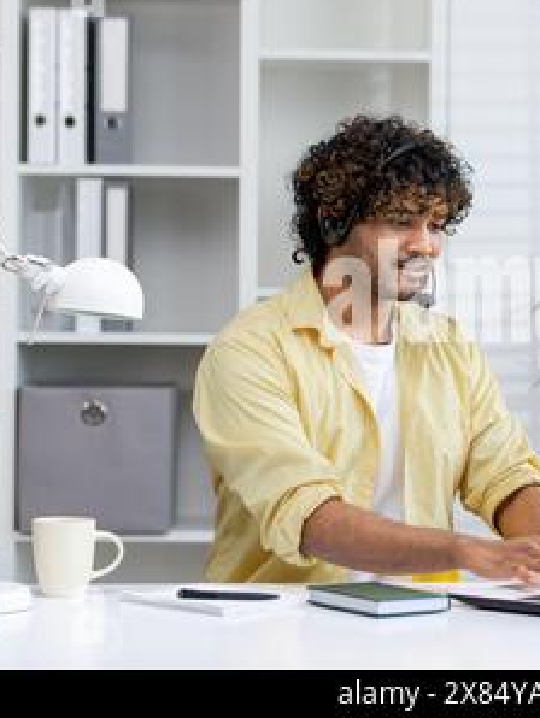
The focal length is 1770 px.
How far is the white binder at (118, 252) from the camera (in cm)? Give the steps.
Edges: (118, 181), (117, 332)
Physical size ~ 31.4 cm
Size in the image = sqrt((118 - 117)**2 + (332 - 181)**2) = 151 px
Distance = focal length * physical size / size in the image = 1770 * 31.4 / 151 = 368.1 cm
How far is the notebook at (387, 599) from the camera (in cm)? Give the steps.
Edges: (306, 591), (450, 606)
Physical size ~ 16.2 cm
Size in the image = sqrt((450 - 306)**2 + (606 - 591)**2) = 145 px
Distance = focal length * physical size / size in the image = 1770 * 16.2 / 145 = 197.8 cm
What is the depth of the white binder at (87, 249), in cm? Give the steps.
Edges: (89, 178), (89, 333)
Physical size ~ 32.3 cm
Size in the image = 333 - 178 = 155 px
Distance = focal length * physical size / size in the image = 1770 * 32.3 / 155 = 368.8 cm
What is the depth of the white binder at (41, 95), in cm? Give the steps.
Edges: (41, 6), (41, 165)
Physical size ~ 32.4 cm
Size in the image = 165 - 6 = 159 px
Distance = focal length * physical size / size in the image = 1770 * 32.4 / 159 = 360.7 cm
